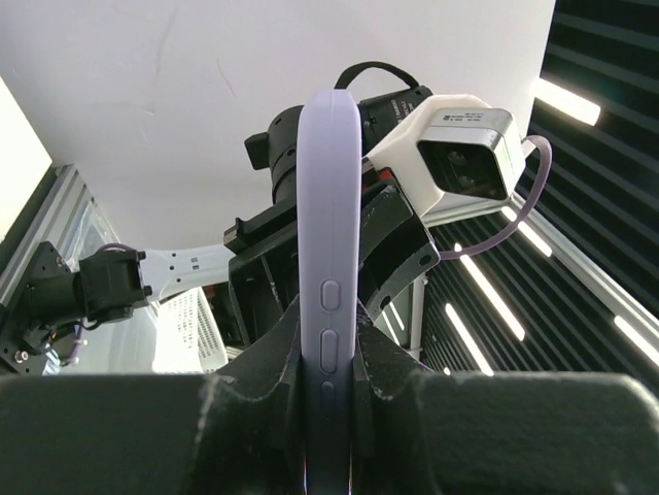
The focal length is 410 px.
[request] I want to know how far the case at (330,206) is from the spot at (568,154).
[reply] As the crow flies, the case at (330,206) to the spot at (568,154) is 272.1 cm.
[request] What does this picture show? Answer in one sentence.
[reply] A robot gripper's dark fingers hold a pale purple phone edge-on, with another robot arm and bright ceiling lights behind it.
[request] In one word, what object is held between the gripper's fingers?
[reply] Phone
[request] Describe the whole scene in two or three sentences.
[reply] A gripper with dark fingers holds a slim lavender phone upright, with its side buttons facing the camera. Behind it is a black and white robot arm with a camera-like device and a cable attached. A plain pale surface fills much of the background, and bright strip lights hang from a dark, slatted ceiling on the right.
